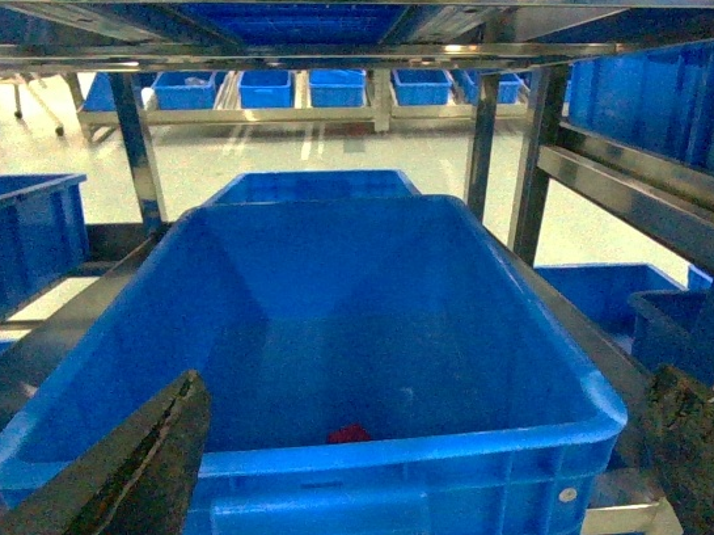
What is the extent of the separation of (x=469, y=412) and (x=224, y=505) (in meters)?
0.34

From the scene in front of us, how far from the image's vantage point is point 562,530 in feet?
0.92

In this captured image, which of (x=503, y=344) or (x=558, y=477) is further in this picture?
(x=503, y=344)

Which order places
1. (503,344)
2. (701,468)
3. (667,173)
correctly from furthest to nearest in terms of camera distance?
(667,173) → (503,344) → (701,468)

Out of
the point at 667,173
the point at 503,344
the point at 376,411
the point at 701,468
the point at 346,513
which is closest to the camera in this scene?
the point at 701,468

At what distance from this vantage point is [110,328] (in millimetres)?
377

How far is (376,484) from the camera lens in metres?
0.25

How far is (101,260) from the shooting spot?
1.09 meters

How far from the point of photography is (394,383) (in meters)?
0.58

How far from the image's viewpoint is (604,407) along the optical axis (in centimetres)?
26.6

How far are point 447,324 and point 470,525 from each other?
1.310ft

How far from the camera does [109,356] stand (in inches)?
14.49

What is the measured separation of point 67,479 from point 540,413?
0.33 metres

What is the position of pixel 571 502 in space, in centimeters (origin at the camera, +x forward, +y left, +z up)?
(27.6, -11.5, -12.7)

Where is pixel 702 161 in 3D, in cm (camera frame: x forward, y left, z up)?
(63.0, -42.5, 13.0)

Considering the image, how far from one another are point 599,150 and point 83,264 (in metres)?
0.97

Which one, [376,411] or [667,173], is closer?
[376,411]

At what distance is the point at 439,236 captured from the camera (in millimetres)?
657

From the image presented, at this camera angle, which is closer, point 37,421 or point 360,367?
point 37,421

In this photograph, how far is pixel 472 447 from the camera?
0.799ft

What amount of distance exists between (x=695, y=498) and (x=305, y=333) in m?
0.61

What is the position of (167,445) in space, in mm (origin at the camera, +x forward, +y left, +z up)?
(83, 30, -28)

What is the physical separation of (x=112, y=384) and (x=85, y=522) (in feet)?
1.09
